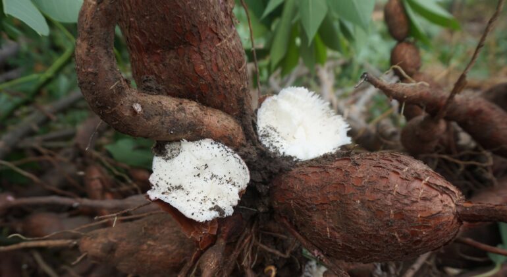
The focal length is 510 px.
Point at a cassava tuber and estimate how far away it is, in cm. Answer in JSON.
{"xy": [423, 134], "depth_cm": 46.9}
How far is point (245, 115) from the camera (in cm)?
42.1
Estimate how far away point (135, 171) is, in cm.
53.6
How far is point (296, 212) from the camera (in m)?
0.392
